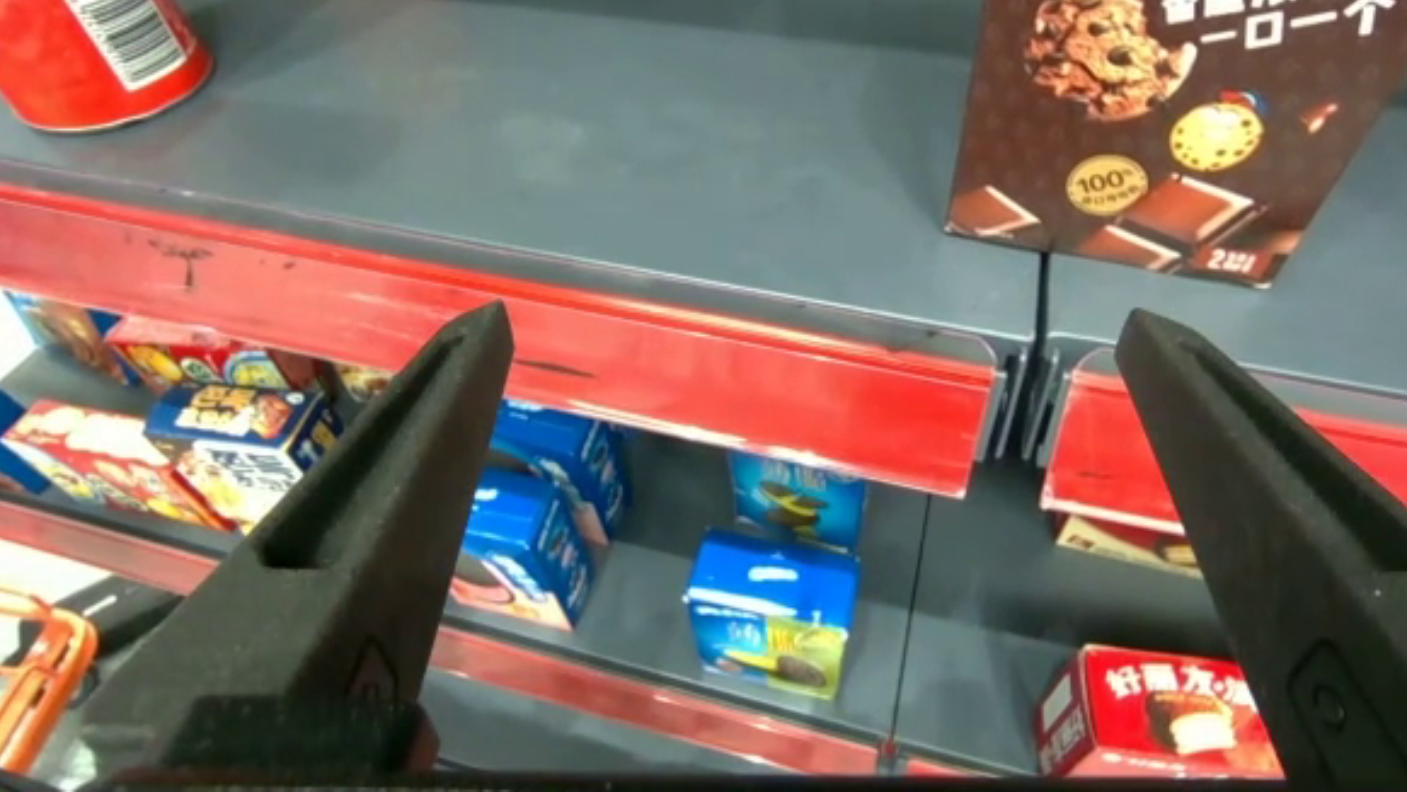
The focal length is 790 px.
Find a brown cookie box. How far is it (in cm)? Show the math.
Location: (1195, 88)
Edges: (979, 44), (1384, 105)
Span in pixels = √((1384 − 979)² + (105 − 44)²) = 410 px
Actual span ≈ 8.8 cm
Depth = focal length × actual span / span in pixels = 790 × 8.8 / 410 = 17.0 cm
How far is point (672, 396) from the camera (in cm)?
24.2
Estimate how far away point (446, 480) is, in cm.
9.6
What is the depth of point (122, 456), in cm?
59.4
